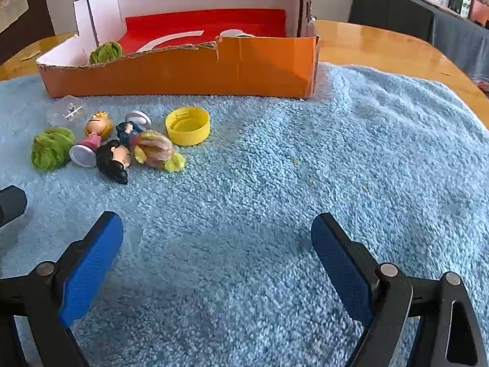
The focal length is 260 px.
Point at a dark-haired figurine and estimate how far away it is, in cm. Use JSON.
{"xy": [114, 158], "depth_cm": 14.0}
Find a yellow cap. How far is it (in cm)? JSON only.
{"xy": [188, 124], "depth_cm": 16.9}
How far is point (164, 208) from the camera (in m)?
0.129
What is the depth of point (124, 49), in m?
0.309
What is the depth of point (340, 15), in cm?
104.6
